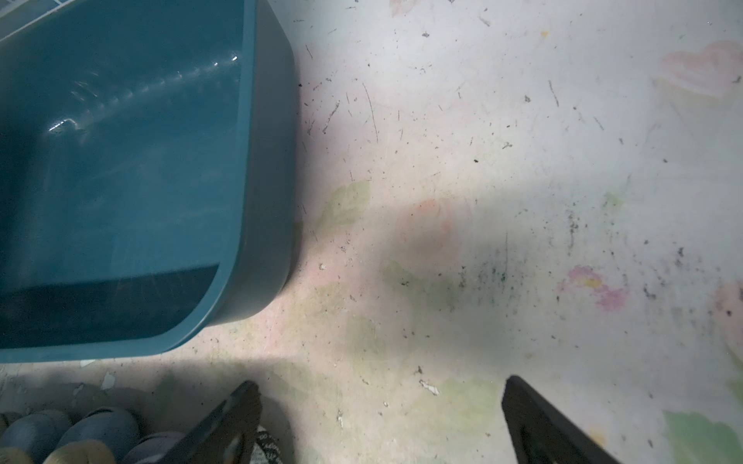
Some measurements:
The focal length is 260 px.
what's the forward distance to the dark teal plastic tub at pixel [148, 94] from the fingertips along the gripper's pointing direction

Looks like 238 millimetres.

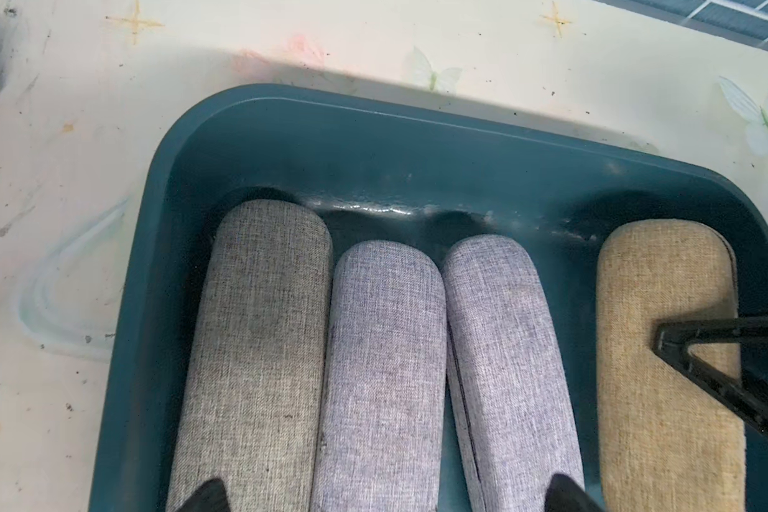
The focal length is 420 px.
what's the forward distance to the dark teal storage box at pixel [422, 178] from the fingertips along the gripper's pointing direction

Looks like 171 millimetres.

